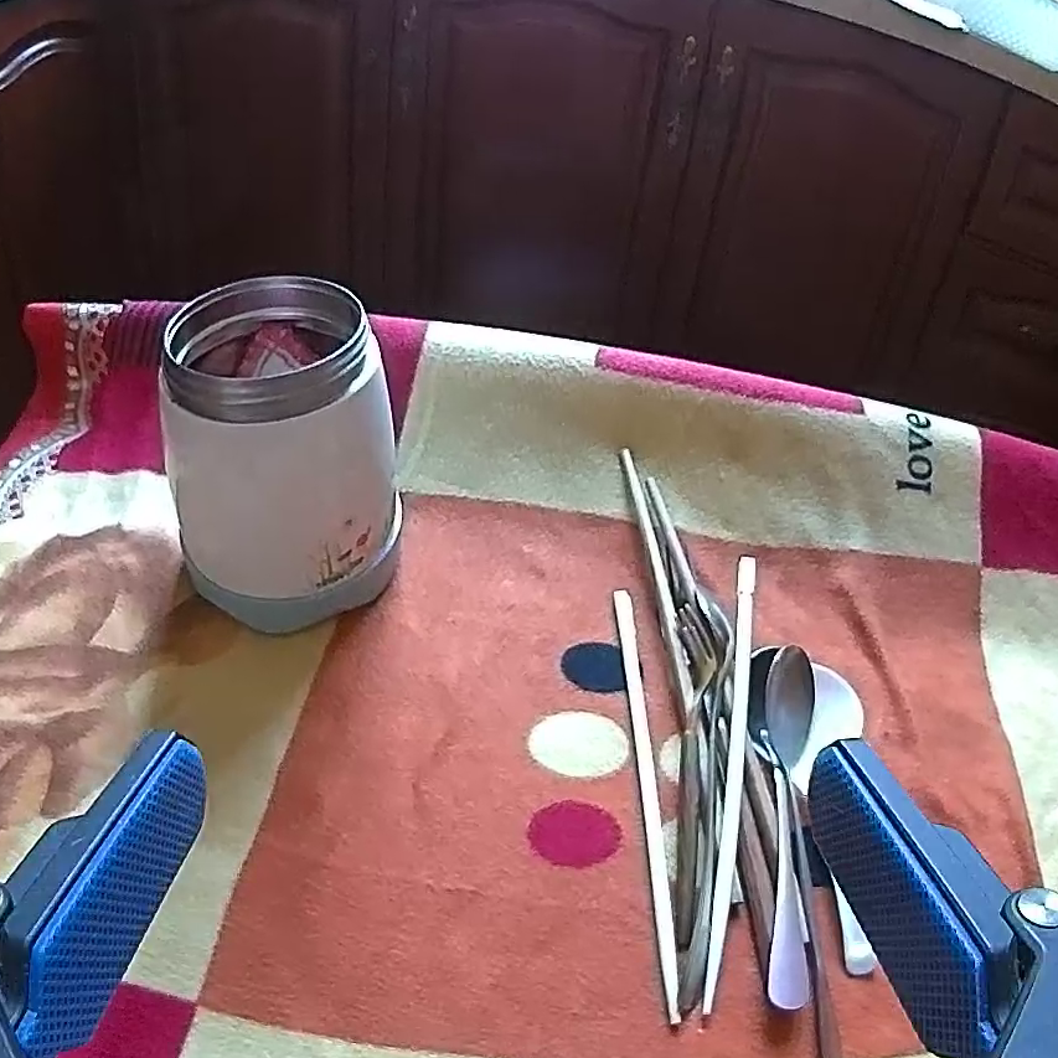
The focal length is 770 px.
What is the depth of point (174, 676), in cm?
30.6
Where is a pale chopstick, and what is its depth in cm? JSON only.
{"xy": [622, 602], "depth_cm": 35.6}
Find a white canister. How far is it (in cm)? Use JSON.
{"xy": [283, 468], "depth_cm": 27.3}
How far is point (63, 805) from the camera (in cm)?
25.7
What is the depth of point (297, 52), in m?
0.85
